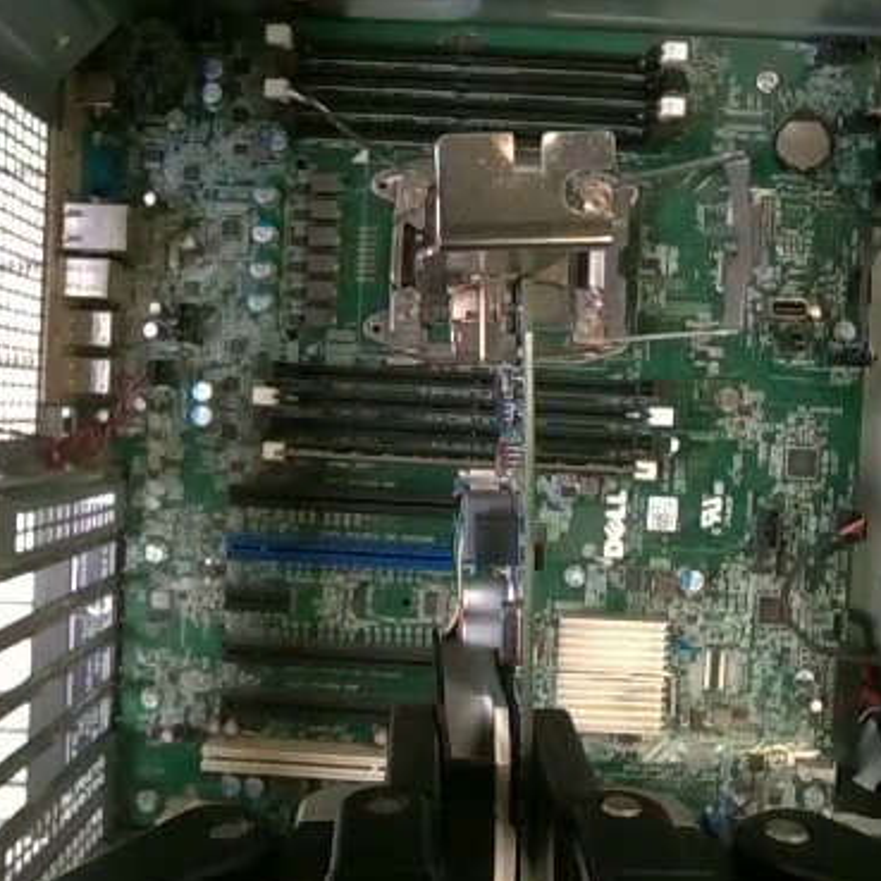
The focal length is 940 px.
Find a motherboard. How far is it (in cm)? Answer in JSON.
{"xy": [330, 185], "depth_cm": 35.8}
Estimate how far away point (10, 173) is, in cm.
30.0
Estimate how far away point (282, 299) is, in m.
0.365
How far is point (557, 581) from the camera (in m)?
0.364
